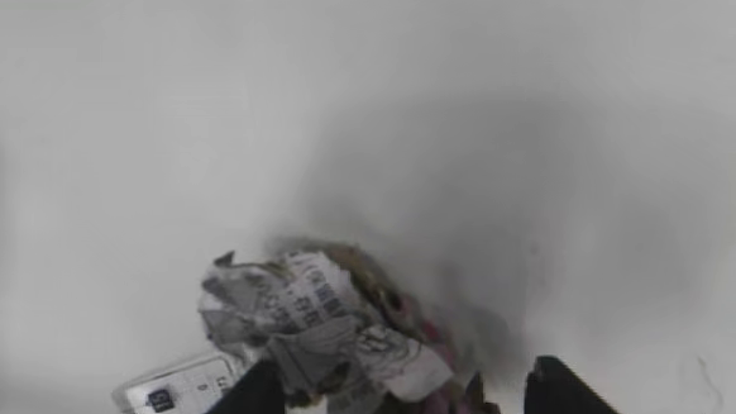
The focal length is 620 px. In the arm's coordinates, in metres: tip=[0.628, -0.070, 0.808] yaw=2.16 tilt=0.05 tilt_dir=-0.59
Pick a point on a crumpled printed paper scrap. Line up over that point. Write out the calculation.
Crumpled printed paper scrap: at (348, 361)
Going straight down, the gripper lands at: (401, 376)
Gap right in the picture: about -0.011 m
Gap up in the picture: about 0.002 m
Picture right, in the arm's axes = (cos(yaw), sin(yaw)) = (cos(2.16), sin(2.16)) = (-0.556, 0.831)
Picture up, in the arm's axes = (-sin(yaw), cos(yaw)) = (-0.831, -0.556)
Move = gap right * picture right + gap up * picture up = -0.011 * (-0.556, 0.831) + 0.002 * (-0.831, -0.556) = (0.004, -0.010) m
Goal = tip + move = (0.628, -0.070) + (0.004, -0.010) = (0.632, -0.080) m
Distance to move = sqrt(0.004^2 + (-0.010)^2) = 0.011 m
Lined up before moving (within 0.02 m)? 0.011 < 0.02, so yes
